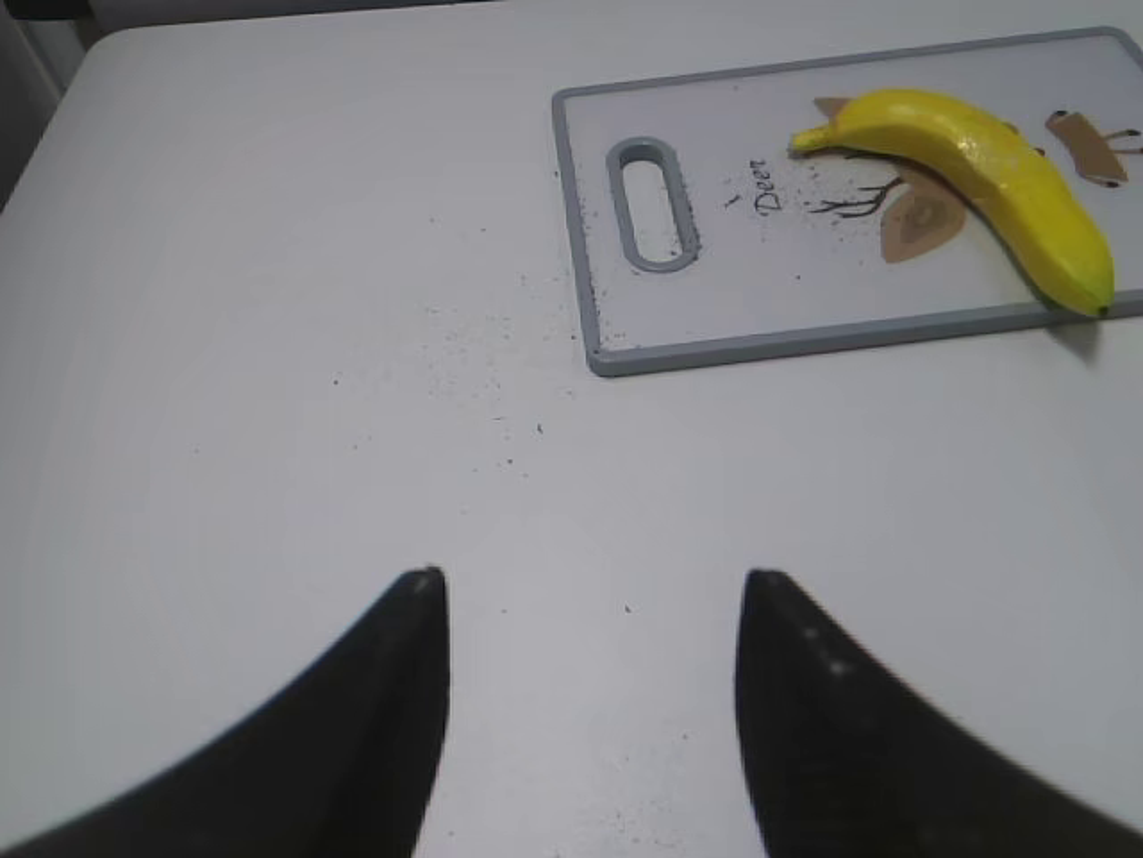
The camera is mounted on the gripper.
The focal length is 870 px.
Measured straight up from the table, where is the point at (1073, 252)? 3.6 centimetres
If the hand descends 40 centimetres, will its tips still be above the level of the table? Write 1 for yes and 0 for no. 0
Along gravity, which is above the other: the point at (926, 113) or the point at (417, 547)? The point at (926, 113)
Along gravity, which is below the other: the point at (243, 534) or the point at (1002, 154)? The point at (243, 534)
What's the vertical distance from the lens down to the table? 33.6 centimetres
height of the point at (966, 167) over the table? 2.9 centimetres
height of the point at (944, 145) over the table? 3.1 centimetres
